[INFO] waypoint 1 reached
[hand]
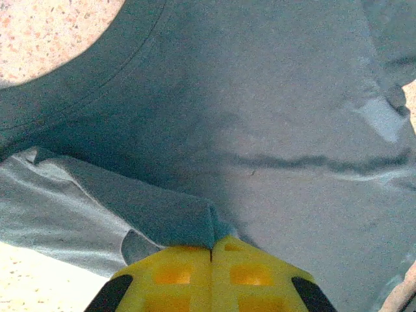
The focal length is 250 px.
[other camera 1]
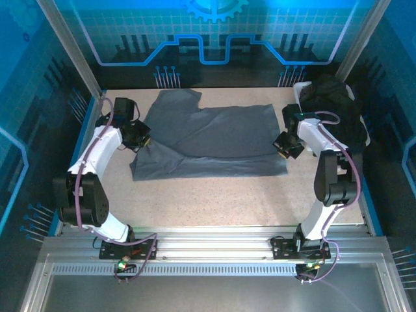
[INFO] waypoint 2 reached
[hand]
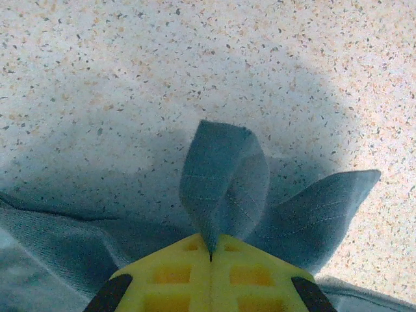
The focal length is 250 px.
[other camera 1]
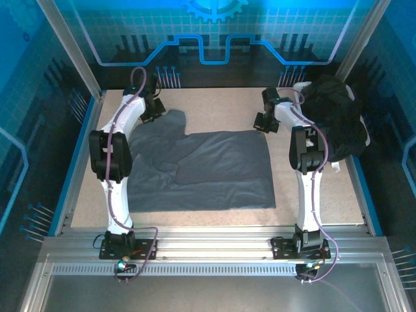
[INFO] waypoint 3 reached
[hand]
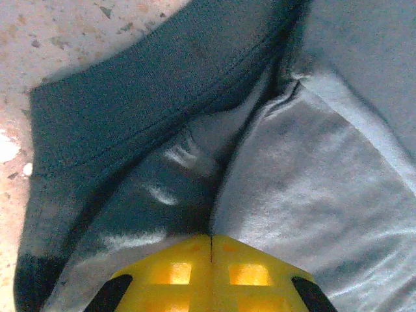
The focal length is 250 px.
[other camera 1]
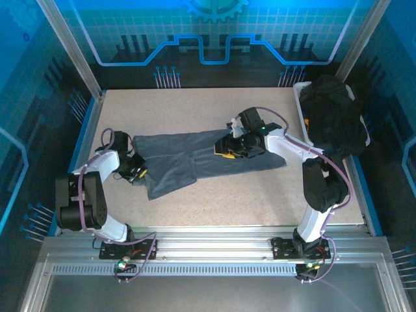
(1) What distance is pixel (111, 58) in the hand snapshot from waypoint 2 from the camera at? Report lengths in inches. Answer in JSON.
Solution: {"answer_in": 7.1}
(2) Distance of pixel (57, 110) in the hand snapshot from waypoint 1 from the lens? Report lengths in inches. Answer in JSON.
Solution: {"answer_in": 6.9}
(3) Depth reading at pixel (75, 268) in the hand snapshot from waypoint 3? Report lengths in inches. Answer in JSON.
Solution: {"answer_in": 3.6}
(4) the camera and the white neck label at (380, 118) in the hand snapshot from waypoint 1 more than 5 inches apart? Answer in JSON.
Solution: {"answer": true}
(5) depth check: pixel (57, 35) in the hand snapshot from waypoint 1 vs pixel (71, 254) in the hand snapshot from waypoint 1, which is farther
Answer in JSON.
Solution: {"answer": "pixel (71, 254) in the hand snapshot from waypoint 1"}
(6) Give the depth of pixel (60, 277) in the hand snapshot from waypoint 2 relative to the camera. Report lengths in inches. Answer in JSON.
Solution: {"answer_in": 6.5}
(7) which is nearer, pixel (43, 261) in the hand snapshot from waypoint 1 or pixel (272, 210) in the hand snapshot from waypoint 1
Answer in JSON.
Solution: {"answer": "pixel (43, 261) in the hand snapshot from waypoint 1"}
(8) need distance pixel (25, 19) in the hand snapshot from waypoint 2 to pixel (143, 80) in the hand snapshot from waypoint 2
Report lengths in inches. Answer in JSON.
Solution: {"answer_in": 3.5}
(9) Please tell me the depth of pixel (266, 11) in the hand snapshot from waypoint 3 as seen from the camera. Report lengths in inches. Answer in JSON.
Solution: {"answer_in": 3.4}
